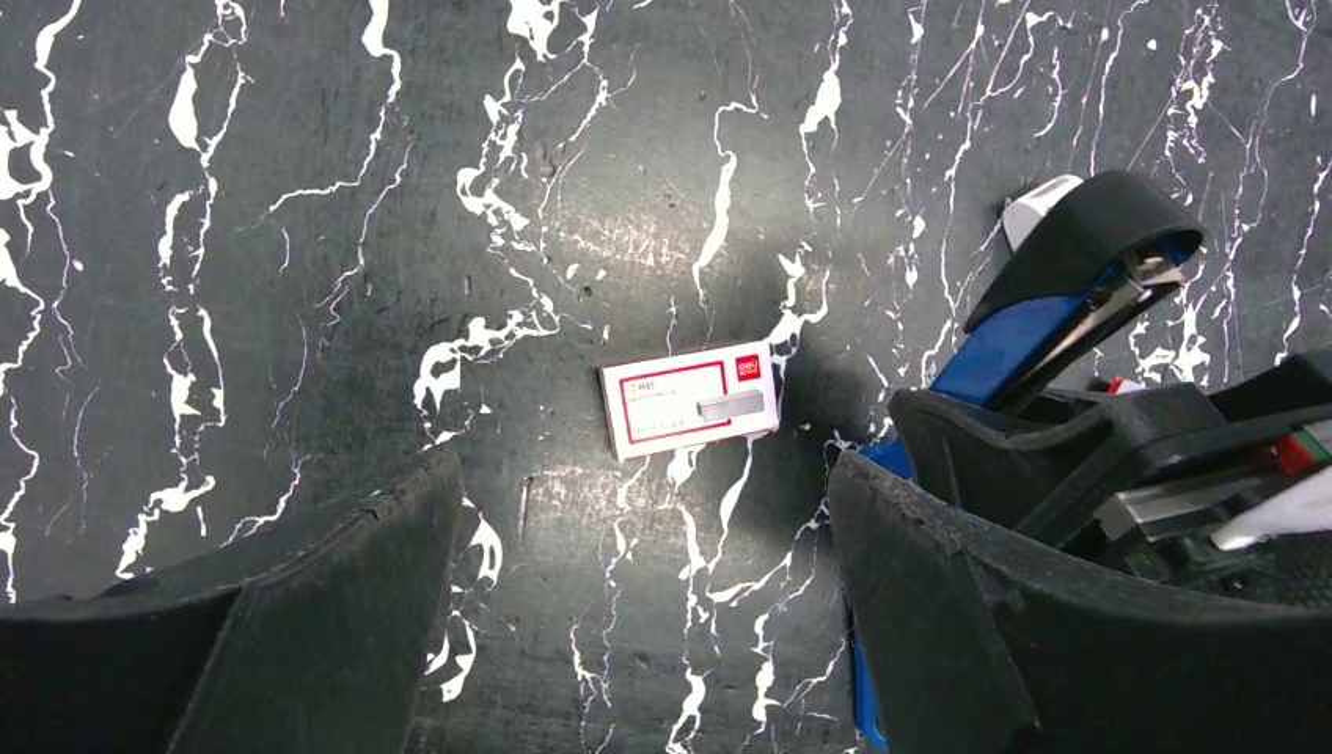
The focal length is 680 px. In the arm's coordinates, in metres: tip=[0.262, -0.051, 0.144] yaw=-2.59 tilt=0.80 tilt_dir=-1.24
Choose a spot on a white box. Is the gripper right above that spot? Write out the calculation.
White box: pixel (691, 399)
Where the gripper would land: (576, 396)
Offset right in the image ~ 0.044 m
Offset up in the image ~ 0.000 m
Image right, in the arm's axes = (cos(yaw), sin(yaw)) = (cos(-2.59), sin(-2.59)) = (-0.852, -0.524)
Image up, in the arm's axes = (-sin(yaw), cos(yaw)) = (0.524, -0.852)
Move = offset right * image right + offset up * image up = 0.044 * (-0.852, -0.524) + 0.000 * (0.524, -0.852) = (-0.037, -0.023) m
Goal = tip + move = (0.262, -0.051) + (-0.037, -0.023) = (0.225, -0.074) m
Distance to move = sqrt((-0.037)**2 + (-0.023)**2) = 0.044 m
Lined up (within 0.02 m)? 0.044 >= 0.02, so no
